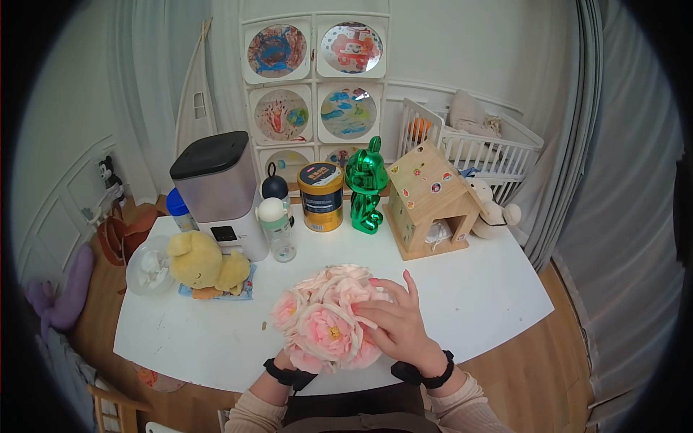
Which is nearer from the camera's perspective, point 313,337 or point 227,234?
point 313,337

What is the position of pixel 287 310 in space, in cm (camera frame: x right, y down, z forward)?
(-9.4, 14.4, 29.2)

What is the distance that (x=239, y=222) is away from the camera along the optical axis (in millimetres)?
480

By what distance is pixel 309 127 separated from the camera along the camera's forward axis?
1.537 m

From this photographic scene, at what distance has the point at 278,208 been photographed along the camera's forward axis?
48.0 centimetres

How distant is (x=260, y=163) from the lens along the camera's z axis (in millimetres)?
1709

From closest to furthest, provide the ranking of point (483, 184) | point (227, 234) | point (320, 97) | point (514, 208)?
point (227, 234) → point (514, 208) → point (483, 184) → point (320, 97)

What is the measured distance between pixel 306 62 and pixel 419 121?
865 millimetres

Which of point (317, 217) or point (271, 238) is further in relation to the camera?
point (317, 217)

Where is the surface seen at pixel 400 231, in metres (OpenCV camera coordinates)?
(0.142, 0.059, 0.648)

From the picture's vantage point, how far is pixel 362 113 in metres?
1.505

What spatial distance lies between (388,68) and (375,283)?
1486 millimetres

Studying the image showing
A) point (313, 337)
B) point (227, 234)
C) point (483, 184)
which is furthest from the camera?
point (483, 184)

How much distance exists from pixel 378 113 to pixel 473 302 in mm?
1417

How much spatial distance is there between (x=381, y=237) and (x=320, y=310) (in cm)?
43.5

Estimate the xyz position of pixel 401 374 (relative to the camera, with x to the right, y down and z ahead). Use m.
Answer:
(0.081, 0.266, 0.286)

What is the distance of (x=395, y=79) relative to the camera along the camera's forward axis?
1.354 meters

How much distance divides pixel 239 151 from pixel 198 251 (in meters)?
0.229

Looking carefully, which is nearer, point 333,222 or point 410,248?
point 410,248

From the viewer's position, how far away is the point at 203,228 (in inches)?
18.43

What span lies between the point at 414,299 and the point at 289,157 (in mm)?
1677

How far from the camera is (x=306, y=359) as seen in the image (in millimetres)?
253

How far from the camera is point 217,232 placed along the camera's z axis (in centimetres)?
47.8
